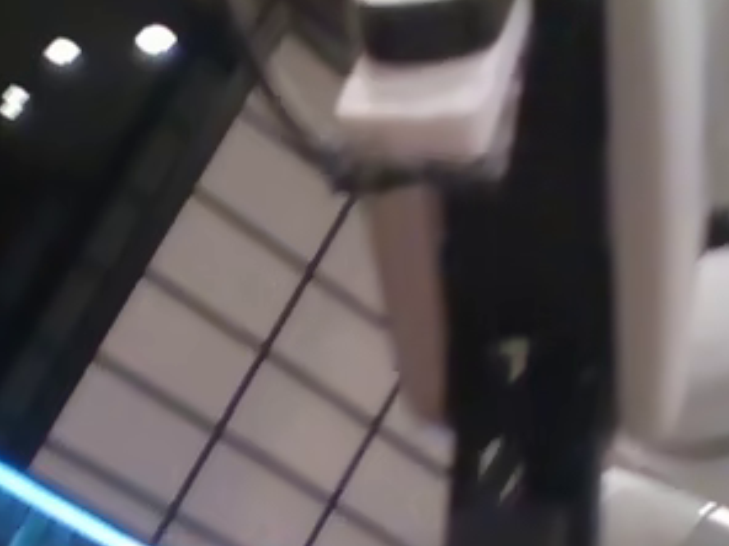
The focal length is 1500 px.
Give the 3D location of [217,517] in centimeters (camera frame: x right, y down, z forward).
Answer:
(-44.9, 75.5, 457.9)

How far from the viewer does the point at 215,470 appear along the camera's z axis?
4569mm

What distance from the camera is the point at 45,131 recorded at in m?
4.237

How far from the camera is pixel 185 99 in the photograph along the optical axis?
4503 mm

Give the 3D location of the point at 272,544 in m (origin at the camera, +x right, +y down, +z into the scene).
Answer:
(-0.287, 0.850, 4.654)

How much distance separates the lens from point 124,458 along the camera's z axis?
4.458 meters

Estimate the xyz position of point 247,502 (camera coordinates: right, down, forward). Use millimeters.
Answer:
(-361, 714, 4619)

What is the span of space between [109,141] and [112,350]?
61.7 cm

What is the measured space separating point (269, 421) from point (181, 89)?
1.052m

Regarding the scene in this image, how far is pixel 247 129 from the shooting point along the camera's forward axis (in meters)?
4.585

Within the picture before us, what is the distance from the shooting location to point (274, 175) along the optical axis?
4615mm

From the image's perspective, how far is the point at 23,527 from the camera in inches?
127.81

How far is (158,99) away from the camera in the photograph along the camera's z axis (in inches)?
175.30

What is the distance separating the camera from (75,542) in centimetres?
333.1
